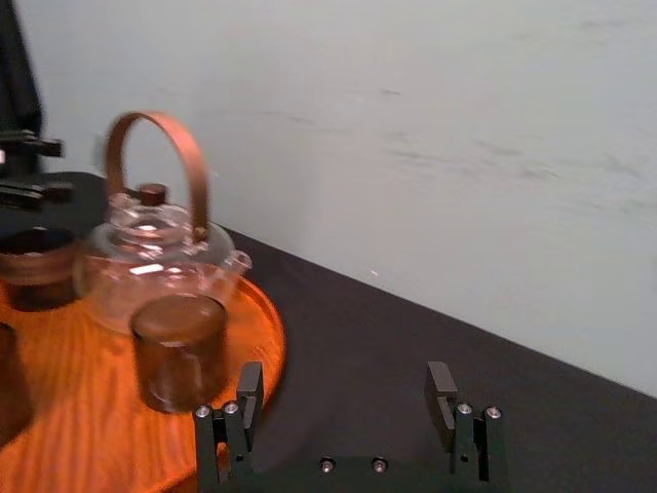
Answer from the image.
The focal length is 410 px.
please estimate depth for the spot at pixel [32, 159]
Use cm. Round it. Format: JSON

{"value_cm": 92}

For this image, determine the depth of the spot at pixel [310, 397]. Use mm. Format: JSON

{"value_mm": 310}

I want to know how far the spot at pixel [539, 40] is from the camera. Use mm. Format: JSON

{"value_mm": 343}

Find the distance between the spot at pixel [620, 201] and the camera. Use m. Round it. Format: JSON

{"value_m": 0.34}

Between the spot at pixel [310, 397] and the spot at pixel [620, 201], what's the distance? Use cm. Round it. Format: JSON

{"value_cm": 31}

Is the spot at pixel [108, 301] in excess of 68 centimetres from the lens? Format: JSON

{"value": false}

